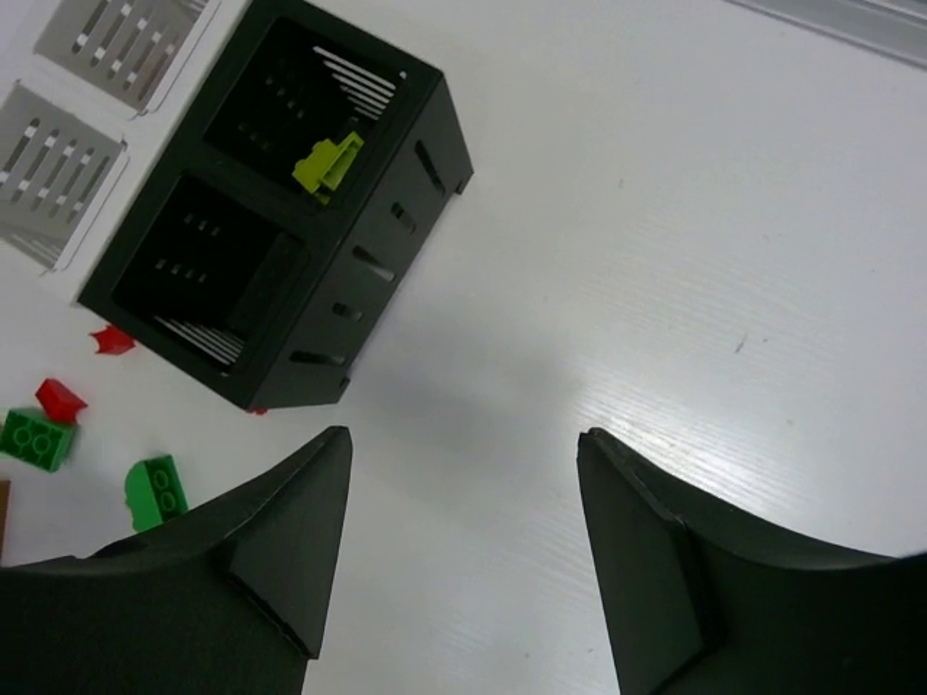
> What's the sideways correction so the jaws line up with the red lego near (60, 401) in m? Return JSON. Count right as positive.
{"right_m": -0.293}
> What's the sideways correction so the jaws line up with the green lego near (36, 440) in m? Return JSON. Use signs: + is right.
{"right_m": -0.307}
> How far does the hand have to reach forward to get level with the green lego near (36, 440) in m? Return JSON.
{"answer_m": 0.138}
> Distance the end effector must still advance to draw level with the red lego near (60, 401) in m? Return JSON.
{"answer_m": 0.162}
